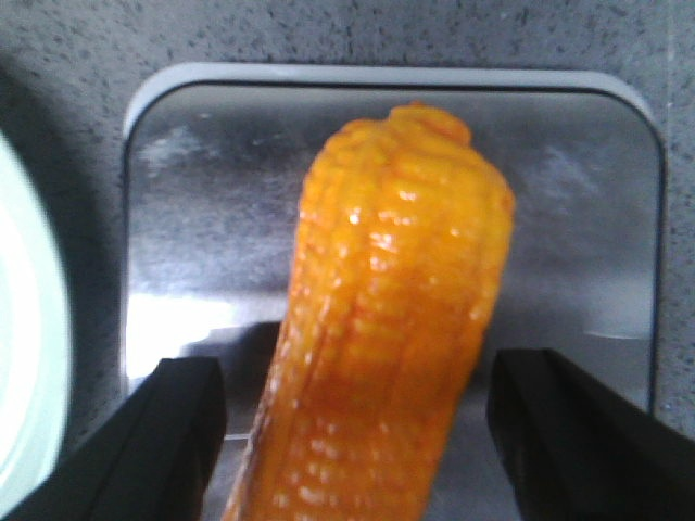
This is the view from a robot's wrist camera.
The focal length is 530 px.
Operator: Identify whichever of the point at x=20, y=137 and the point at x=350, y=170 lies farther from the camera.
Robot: the point at x=20, y=137
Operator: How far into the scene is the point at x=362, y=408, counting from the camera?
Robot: about 9.8 cm
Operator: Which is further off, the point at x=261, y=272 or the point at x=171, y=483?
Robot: the point at x=261, y=272
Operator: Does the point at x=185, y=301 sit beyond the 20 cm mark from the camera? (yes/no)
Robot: no
